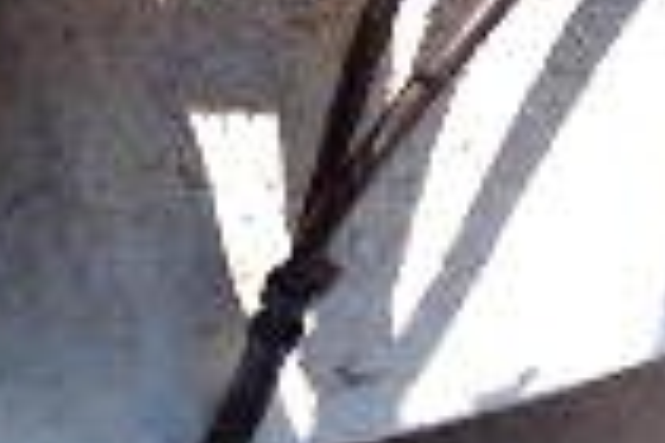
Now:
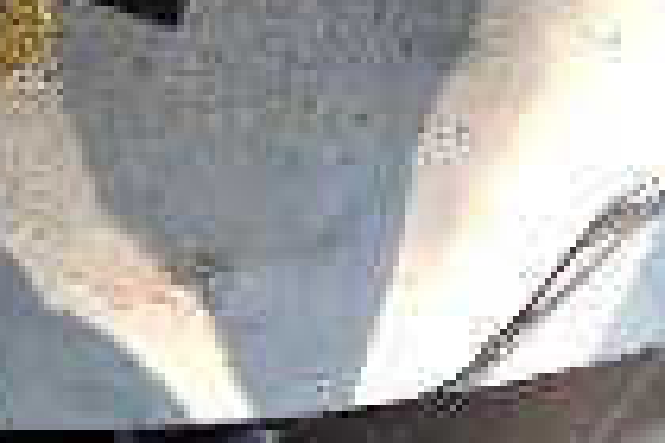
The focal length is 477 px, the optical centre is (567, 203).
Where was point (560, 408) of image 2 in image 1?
out of view
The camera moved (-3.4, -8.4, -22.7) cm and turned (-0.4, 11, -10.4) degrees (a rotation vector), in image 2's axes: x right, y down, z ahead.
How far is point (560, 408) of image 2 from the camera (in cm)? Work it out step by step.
Match in image 1: out of view, so can't triangulate
Depth: about 165.4 cm
